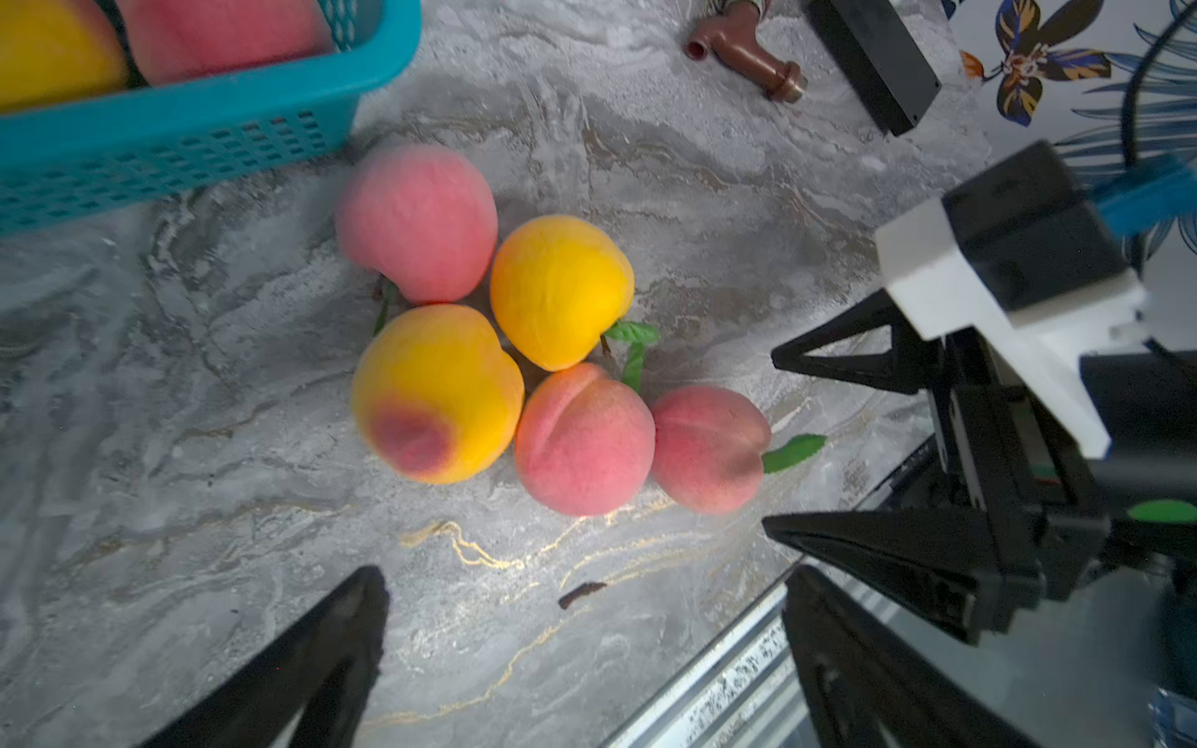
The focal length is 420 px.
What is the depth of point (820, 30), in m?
0.377
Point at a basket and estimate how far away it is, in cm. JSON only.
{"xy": [97, 154], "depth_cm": 12.2}
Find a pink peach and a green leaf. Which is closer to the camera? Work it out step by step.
Pink peach: at (583, 434), depth ~ 20.4 cm
Green leaf: at (804, 445), depth ~ 24.2 cm
Comparison: 20.4 < 24.2
Closer: pink peach
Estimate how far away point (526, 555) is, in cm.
25.6
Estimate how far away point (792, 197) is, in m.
0.353
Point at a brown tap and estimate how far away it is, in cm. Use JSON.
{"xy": [725, 35], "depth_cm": 31.9}
